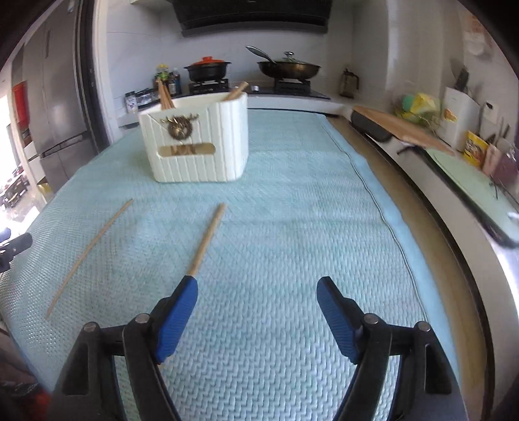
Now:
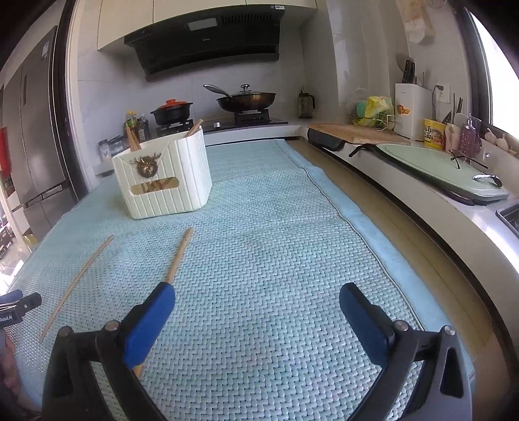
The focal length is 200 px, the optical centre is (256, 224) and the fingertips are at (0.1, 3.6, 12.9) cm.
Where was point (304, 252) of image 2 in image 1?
[345, 256]
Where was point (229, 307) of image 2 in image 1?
[261, 307]
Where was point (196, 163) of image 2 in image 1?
[237, 131]
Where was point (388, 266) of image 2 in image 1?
[420, 287]
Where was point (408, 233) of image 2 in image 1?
[441, 254]
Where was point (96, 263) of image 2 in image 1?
[111, 230]
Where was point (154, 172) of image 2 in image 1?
[187, 135]
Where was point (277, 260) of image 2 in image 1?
[317, 260]
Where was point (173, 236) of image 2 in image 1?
[203, 211]
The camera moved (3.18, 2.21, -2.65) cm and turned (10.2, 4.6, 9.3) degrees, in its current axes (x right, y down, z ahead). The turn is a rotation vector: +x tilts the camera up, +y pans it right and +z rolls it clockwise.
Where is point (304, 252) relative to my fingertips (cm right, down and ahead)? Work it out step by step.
Match in image 1: (345, 256)
Lens distortion: too large to triangulate
Estimated depth ≈ 22.1 cm
Right of the camera ≈ 5.4 cm
Down from the camera ≈ 3.3 cm
Offset = (right, down, depth) - fingertips = (5.4, 3.3, 22.1) - (0.1, 3.6, 12.9) = (5.3, -0.3, 9.2) cm
Between the fingers? no
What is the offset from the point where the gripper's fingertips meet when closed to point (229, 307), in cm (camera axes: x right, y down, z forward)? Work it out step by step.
Match in image 1: (261, 307)
Lens distortion: small
Corrected for the turn = (261, 307) rotated by (-10.2, -4.6, -9.3) degrees = (262, 351)
Parallax in y = 351 - 307 = 44 px
Pixels from centre = 351 - 224 = 127 px
Depth = (focal length × move down - pixels from centre × move ahead) / parallax = (200 × 2.21 - 127 × (-2.65)) / 44 = (442 - (-336.55)) / 44 = 778.55 / 44 = 17.7 cm
Right of the camera ≈ -2.5 cm
Down from the camera ≈ 7.9 cm
Offset = (right, down, depth) - fingertips = (-2.5, 7.9, 17.7) - (0.1, 3.6, 12.9) = (-2.6, 4.3, 4.8) cm
Between the fingers? no
